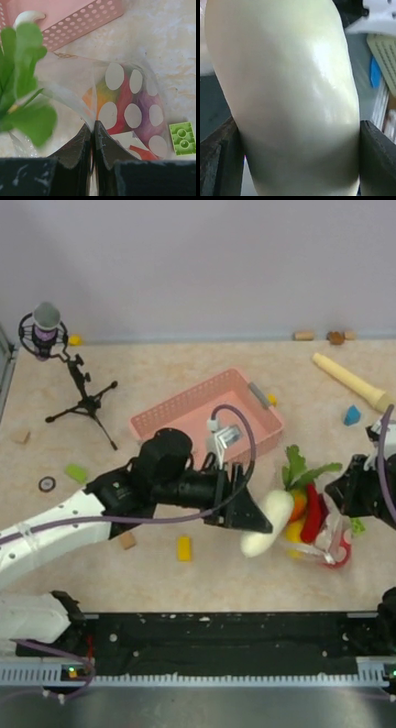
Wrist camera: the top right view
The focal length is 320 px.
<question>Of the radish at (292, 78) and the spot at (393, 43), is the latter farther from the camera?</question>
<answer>Yes.</answer>
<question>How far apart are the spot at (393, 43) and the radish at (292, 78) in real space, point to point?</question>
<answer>Roughly 0.707 meters.</answer>
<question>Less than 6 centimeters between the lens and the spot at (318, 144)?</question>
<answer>No.</answer>
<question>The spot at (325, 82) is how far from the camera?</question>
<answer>Roughly 0.117 meters.</answer>
